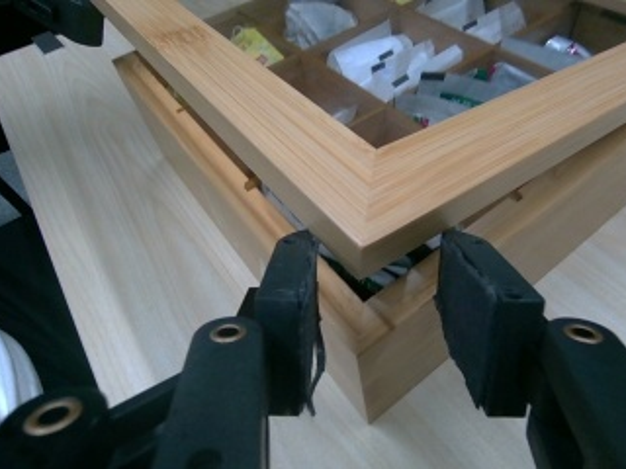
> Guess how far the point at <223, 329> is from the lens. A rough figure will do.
about 3 inches
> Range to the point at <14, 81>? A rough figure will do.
about 16 inches
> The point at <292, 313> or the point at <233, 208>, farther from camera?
the point at <233, 208>
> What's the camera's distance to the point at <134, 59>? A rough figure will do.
about 10 inches
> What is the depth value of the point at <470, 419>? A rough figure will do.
about 7 inches
